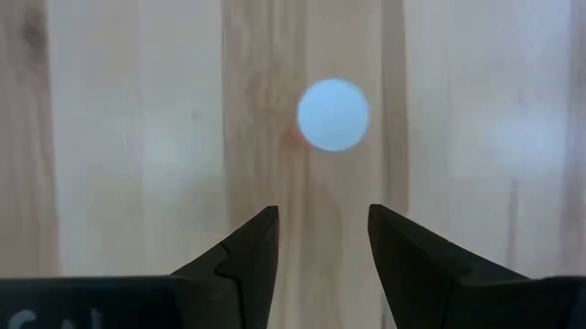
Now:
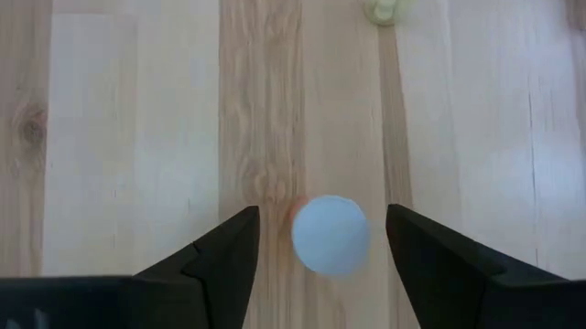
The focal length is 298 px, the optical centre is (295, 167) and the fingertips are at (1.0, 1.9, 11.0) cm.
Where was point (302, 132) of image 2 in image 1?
[304, 51]
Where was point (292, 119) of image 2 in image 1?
[294, 36]
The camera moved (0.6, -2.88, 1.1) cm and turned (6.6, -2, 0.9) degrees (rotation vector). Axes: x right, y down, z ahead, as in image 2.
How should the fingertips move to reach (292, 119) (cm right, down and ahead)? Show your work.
In image 1: (294, 36)
Lens distortion: small
Without the rotation = (294, 36) rotated by (-6.6, 2, -0.9) degrees = (303, 75)
Shift in y = 75 − 119 = -44 px
Pixels from centre = 75 − 167 = -92 px
Depth = (focal length × move down − pixels from centre × move ahead) / shift = (298 × (-2.88) − (-92) × 1.1) / (-44) = (-858.24 − (-101.2)) / (-44) = -757.04 / (-44) = 17.2 cm
Right of the camera = (x − centre x) × depth / focal length = (292 − 295) × 17.2 / 298 = -0.2 cm
Down from the camera = (y − centre y) × depth / focal length = (119 − 167) × 17.2 / 298 = -2.8 cm
From the fingertips = (right, down, depth) − fingertips = (-0.2, -2.8, 17.2) − (1.0, 1.9, 11.0) = (-1.2, -4.7, 6.2) cm
Would closing now pinch that exact spot? no
